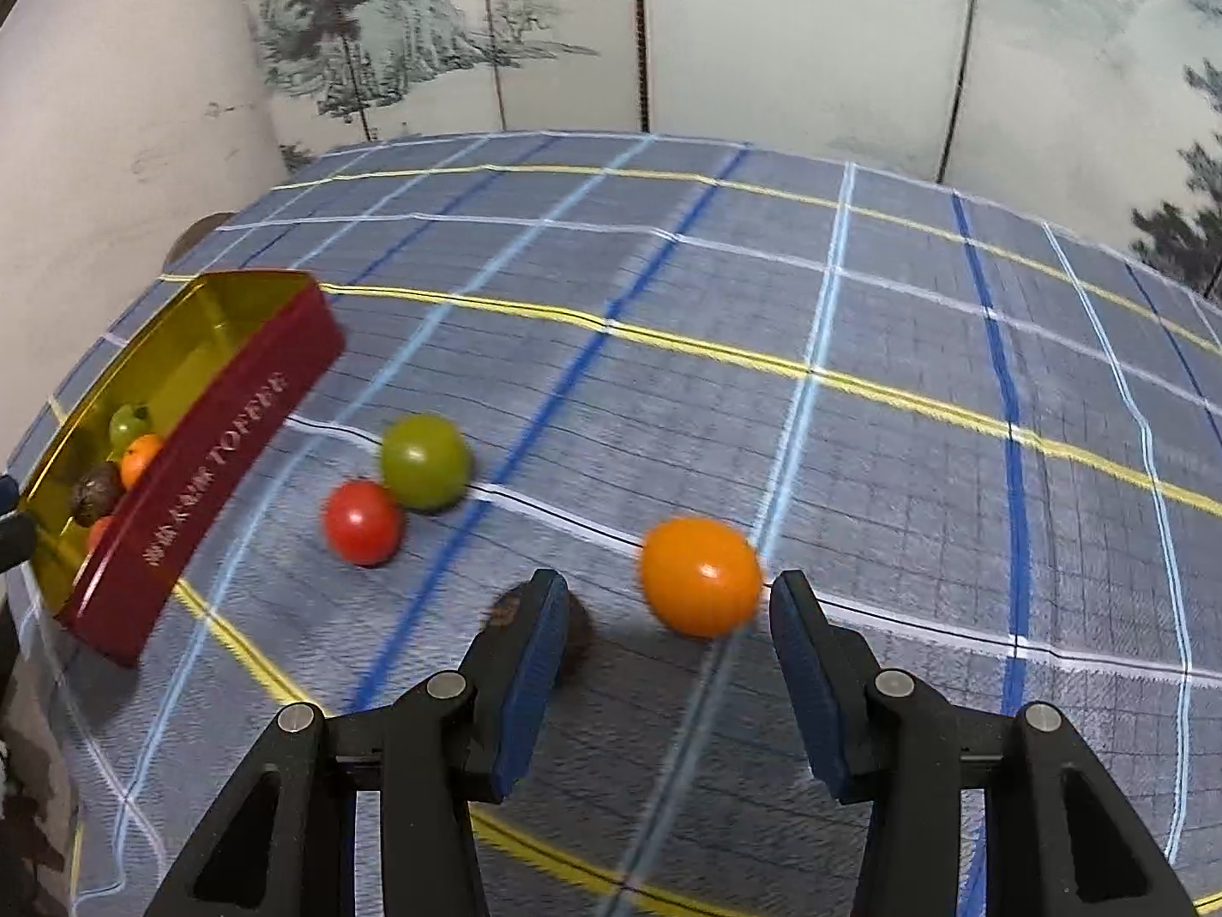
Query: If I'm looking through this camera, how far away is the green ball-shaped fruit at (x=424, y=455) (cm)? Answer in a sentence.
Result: Its depth is about 17.5 cm.
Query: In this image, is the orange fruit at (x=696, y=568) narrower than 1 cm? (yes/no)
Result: no
